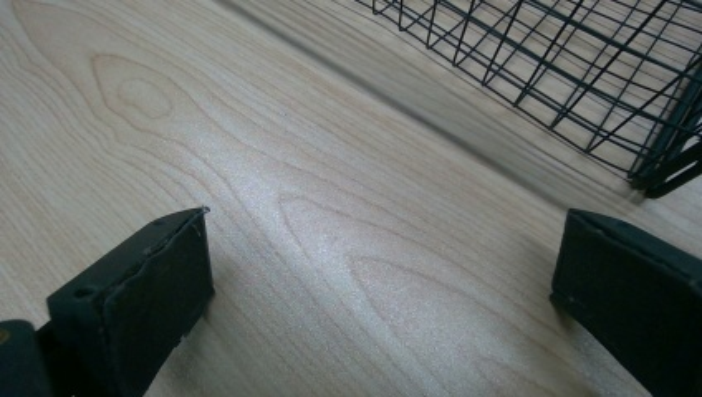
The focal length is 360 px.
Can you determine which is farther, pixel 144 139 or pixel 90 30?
pixel 90 30

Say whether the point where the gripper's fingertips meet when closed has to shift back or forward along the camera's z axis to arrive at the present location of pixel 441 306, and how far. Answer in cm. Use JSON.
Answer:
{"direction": "back", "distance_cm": 1.8}

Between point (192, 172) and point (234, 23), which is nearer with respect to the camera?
point (192, 172)

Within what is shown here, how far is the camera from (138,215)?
10.7 cm

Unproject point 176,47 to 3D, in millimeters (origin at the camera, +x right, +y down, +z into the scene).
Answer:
(-67, -59, 139)

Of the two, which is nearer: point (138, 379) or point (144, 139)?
point (138, 379)

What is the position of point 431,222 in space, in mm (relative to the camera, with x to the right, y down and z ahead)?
(24, 7, 105)

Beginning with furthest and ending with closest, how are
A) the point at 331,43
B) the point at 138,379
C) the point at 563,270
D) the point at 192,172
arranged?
1. the point at 331,43
2. the point at 192,172
3. the point at 563,270
4. the point at 138,379

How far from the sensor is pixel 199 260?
80 millimetres

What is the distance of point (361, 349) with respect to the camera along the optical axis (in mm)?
90

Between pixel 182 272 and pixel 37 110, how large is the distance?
10.3cm

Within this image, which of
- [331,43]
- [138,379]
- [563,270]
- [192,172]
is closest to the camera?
[138,379]

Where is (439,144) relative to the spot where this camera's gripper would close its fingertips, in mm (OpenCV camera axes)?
(20, -26, 4)

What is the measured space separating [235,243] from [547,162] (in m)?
0.099

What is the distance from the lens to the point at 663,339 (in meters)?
0.063

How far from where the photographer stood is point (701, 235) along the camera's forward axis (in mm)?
102

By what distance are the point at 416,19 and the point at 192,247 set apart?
12.2cm

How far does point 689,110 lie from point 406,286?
0.378ft

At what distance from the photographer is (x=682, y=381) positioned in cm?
6.0

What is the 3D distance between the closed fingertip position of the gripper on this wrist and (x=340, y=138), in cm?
3.1

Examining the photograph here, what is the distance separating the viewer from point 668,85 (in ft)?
0.389

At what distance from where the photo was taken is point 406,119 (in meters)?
0.121

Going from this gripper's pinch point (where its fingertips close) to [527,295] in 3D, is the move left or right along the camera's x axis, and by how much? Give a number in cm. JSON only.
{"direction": "right", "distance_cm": 3.8}

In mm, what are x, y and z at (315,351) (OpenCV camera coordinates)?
(-9, 38, 90)

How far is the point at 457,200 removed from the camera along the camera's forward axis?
0.108 meters

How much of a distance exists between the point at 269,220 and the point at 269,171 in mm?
17

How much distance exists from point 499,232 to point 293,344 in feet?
0.212
